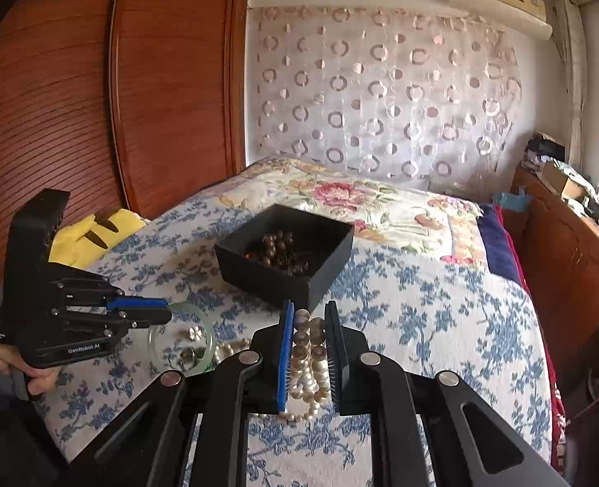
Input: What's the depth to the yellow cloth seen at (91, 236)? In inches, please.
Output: It's about 21.3in away.
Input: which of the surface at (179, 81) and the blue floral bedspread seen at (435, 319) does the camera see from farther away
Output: The more distant is the surface at (179, 81).
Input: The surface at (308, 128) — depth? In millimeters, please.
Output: I'd say 2050mm.
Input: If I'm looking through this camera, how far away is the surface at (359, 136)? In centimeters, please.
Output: Estimated at 192.6cm.
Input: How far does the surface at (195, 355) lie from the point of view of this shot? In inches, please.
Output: 8.7in or so.
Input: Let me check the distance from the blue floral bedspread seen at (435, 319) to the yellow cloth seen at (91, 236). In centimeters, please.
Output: Approximately 80.3cm.
